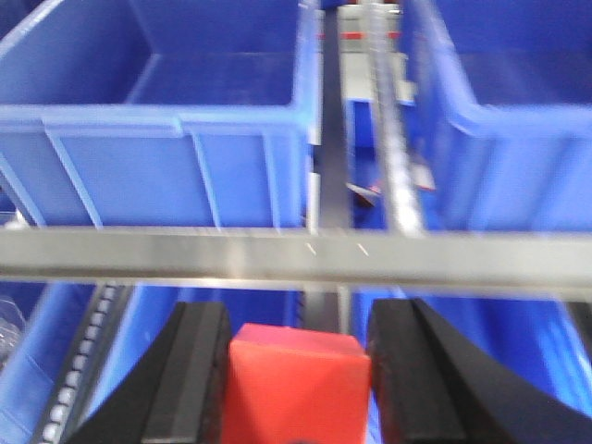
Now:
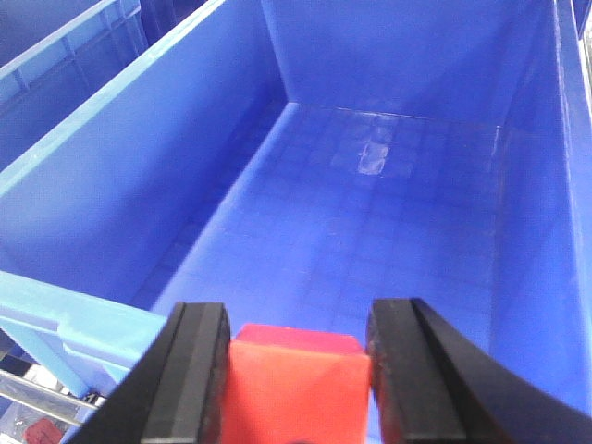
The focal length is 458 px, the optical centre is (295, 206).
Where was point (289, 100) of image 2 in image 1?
[153, 52]
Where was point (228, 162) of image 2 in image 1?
[112, 95]
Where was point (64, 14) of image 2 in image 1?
out of view
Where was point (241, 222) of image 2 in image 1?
hidden
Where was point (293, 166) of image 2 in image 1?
[163, 92]
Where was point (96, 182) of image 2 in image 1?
[25, 85]
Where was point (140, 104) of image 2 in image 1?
[45, 37]
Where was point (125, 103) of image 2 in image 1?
[35, 34]
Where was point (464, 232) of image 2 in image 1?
hidden
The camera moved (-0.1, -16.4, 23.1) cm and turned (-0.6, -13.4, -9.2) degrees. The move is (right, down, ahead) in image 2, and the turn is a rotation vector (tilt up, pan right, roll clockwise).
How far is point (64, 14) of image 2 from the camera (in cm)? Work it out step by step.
Match in image 1: out of view, so can't triangulate
Estimated depth ≈ 61.5 cm
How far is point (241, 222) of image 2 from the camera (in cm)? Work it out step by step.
Match in image 1: hidden, so can't triangulate
Estimated depth ≈ 48.4 cm
